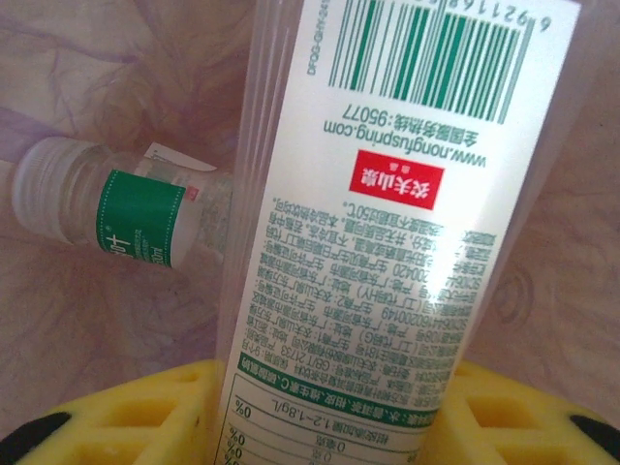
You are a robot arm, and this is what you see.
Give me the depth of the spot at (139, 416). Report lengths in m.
0.067 m

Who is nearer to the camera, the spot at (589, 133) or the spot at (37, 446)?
the spot at (37, 446)

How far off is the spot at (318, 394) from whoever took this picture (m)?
0.065 m

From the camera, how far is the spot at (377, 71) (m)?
0.057 m

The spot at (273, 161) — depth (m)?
0.063 m

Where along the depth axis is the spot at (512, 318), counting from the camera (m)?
0.231 m

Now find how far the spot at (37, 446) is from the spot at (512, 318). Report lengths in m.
0.242 m

